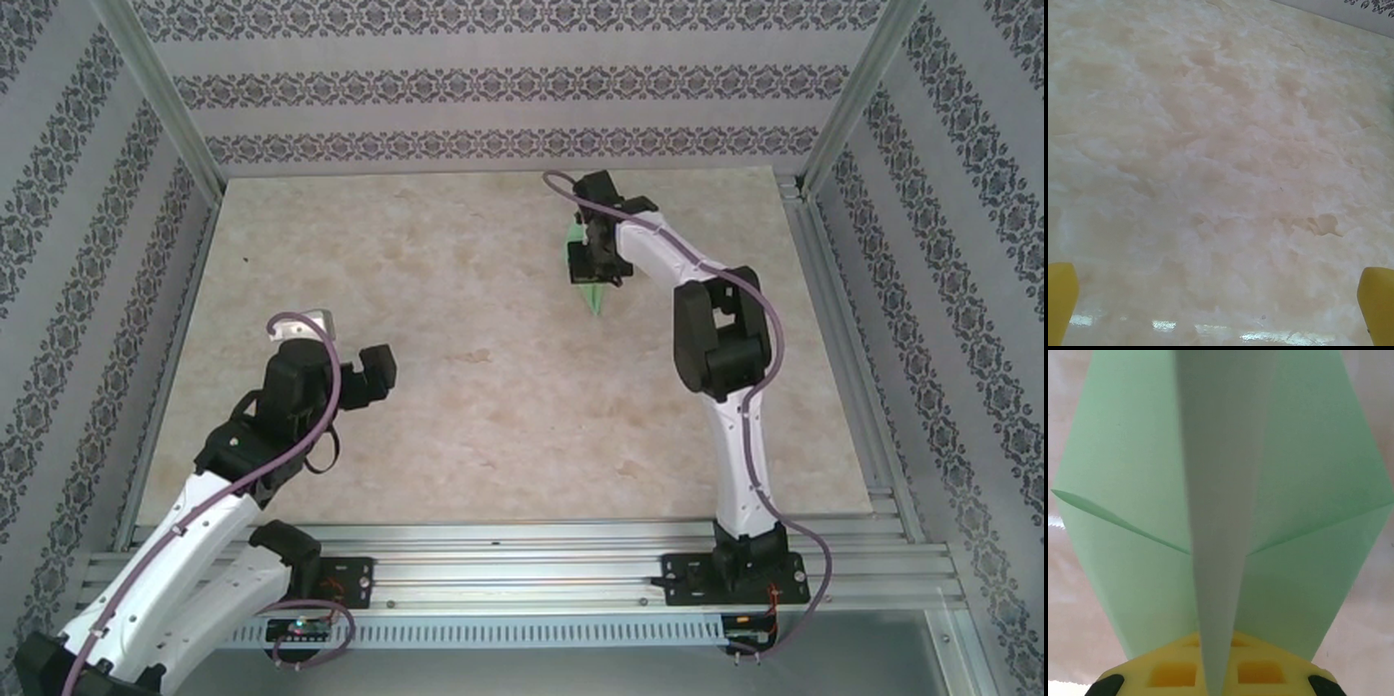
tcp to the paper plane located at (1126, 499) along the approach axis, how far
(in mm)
21 mm along the approach axis.
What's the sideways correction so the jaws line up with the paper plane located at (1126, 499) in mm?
Looks like 29 mm left.
